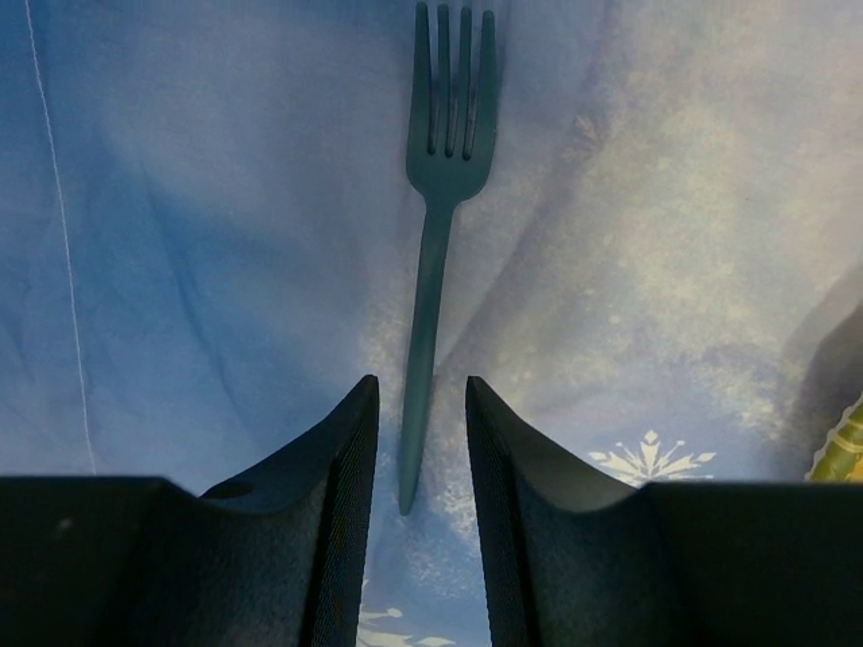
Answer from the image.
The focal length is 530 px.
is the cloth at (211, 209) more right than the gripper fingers No
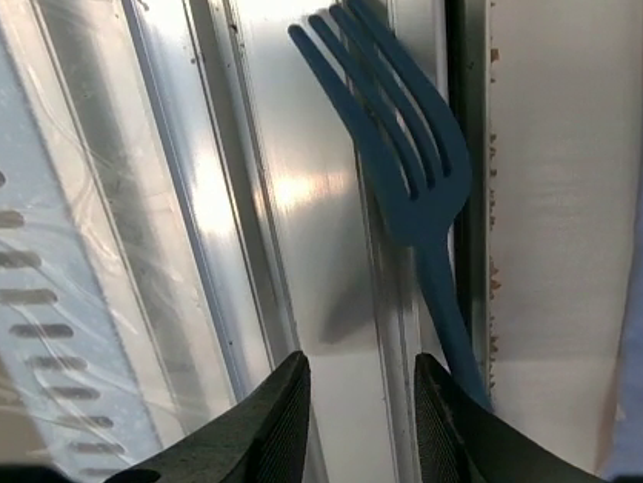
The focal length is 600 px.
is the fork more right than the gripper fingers Yes
